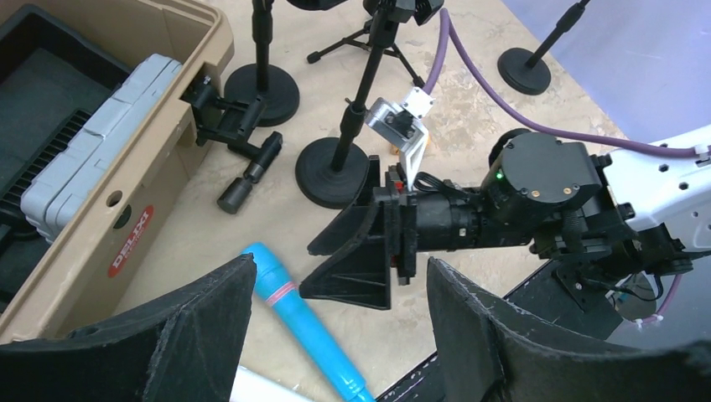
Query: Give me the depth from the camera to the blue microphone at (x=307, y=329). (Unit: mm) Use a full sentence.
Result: The estimated depth of the blue microphone at (x=307, y=329) from the camera is 396 mm.
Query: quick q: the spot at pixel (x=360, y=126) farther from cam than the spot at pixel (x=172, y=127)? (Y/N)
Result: Y
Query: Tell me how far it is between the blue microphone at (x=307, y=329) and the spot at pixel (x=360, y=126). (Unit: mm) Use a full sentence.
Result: distance from the blue microphone at (x=307, y=329) to the spot at pixel (x=360, y=126) is roughly 233 mm
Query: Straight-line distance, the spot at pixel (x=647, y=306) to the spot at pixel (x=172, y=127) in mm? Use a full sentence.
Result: A straight line from the spot at pixel (x=647, y=306) to the spot at pixel (x=172, y=127) would be 666 mm long.
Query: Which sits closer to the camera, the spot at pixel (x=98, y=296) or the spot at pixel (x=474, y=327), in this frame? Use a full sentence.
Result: Of the two, the spot at pixel (x=98, y=296) and the spot at pixel (x=474, y=327), the one nearest the camera is the spot at pixel (x=474, y=327).
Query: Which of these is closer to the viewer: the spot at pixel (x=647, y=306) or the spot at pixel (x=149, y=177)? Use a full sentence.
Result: Weighing the spot at pixel (x=647, y=306) against the spot at pixel (x=149, y=177) for camera distance, the nearer is the spot at pixel (x=149, y=177).
